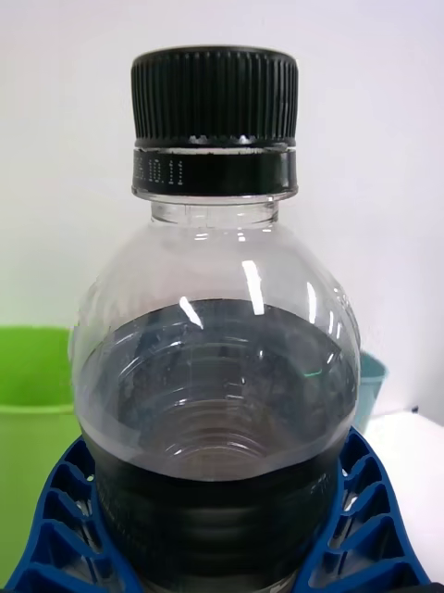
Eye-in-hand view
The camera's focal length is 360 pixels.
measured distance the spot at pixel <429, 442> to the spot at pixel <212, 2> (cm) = 87.9
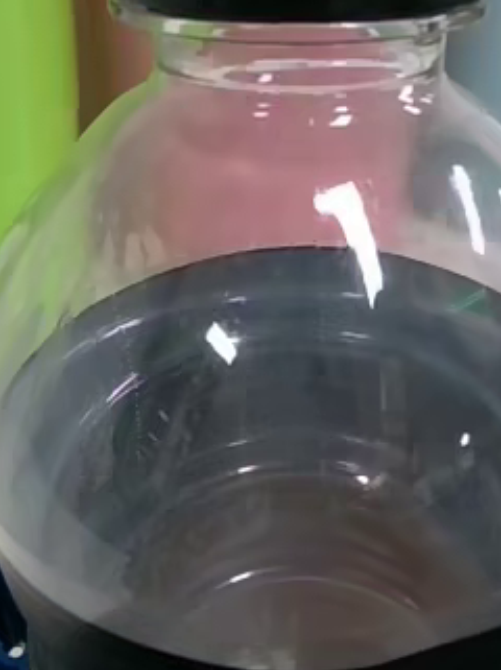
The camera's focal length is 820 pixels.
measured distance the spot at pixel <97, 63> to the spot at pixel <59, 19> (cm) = 4.9
